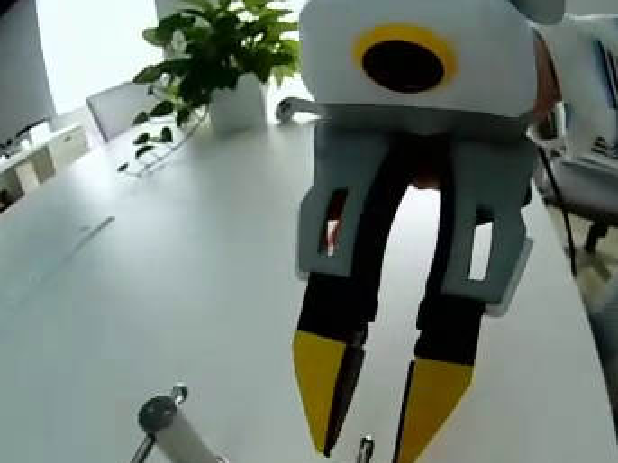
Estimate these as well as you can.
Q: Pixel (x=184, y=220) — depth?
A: 448 millimetres
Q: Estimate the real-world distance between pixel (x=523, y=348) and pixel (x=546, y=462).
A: 84 millimetres
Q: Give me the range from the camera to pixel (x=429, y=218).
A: 372 millimetres
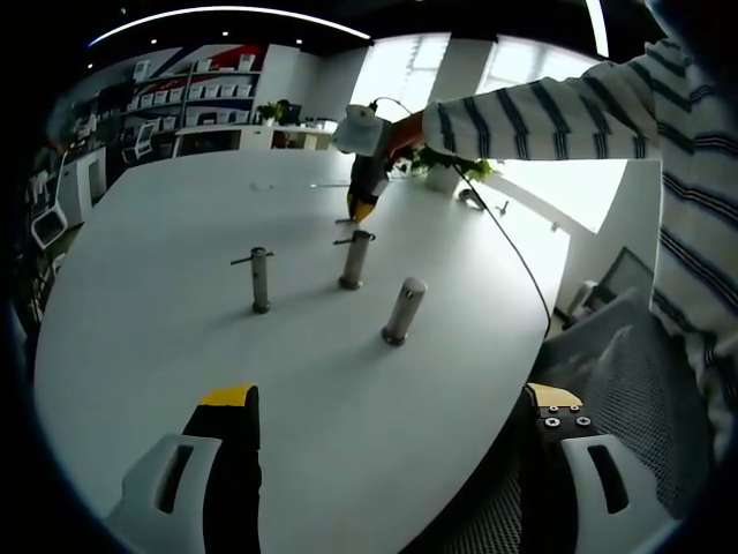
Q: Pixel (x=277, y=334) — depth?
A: 195 millimetres
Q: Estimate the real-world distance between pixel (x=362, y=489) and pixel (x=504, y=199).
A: 1733 millimetres
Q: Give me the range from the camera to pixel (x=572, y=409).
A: 72 millimetres
